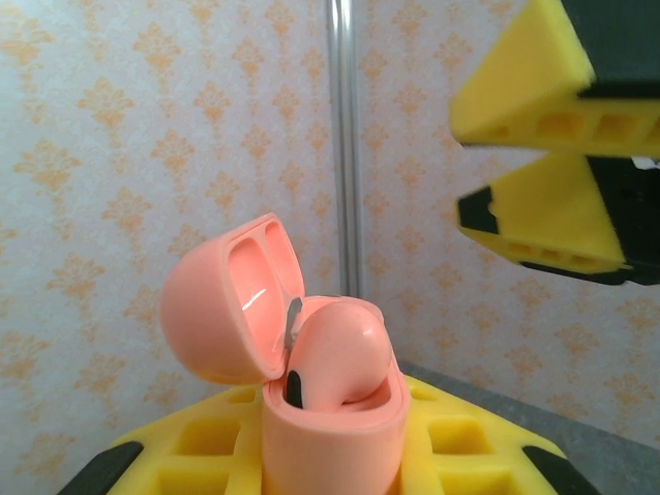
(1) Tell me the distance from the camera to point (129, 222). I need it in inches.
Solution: About 19.1 in.
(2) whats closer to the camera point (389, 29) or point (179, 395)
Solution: Point (179, 395).
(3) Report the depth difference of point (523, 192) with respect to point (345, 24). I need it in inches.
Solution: About -20.9 in.
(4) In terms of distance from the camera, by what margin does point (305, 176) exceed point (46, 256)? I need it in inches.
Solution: About 11.7 in.
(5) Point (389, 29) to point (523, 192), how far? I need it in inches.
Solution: About 23.9 in.
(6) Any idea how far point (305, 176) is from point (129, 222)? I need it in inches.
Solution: About 12.6 in.
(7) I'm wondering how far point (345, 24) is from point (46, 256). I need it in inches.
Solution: About 22.9 in.
